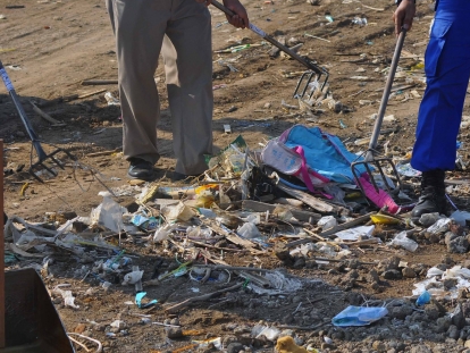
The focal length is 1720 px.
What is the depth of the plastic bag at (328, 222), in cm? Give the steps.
Endpoints: (318, 226), (335, 218)
Real size: about 11.3 cm
Size in pixels = sqrt((335 - 318)^2 + (226 - 218)^2) = 19 px
Depth = focal length * real size / size in pixels = 1720 * 11.3 / 19 = 1022.9 cm
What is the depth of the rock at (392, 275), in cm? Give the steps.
Endpoints: (382, 274), (401, 274)
Real size: about 10.0 cm
Size in pixels = 401 - 382 = 19 px
Depth = focal length * real size / size in pixels = 1720 * 10.0 / 19 = 905.3 cm
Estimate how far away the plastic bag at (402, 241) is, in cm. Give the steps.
Endpoints: (391, 239), (418, 247)
Real size: about 15.6 cm
Size in pixels = sqrt((418 - 391)^2 + (247 - 239)^2) = 28 px
Depth = focal length * real size / size in pixels = 1720 * 15.6 / 28 = 958.3 cm
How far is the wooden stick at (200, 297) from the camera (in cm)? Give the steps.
Endpoints: (165, 311), (243, 282)
Real size: about 40.0 cm
Size in pixels = sqrt((243 - 165)^2 + (311 - 282)^2) = 83 px
Depth = focal length * real size / size in pixels = 1720 * 40.0 / 83 = 828.9 cm
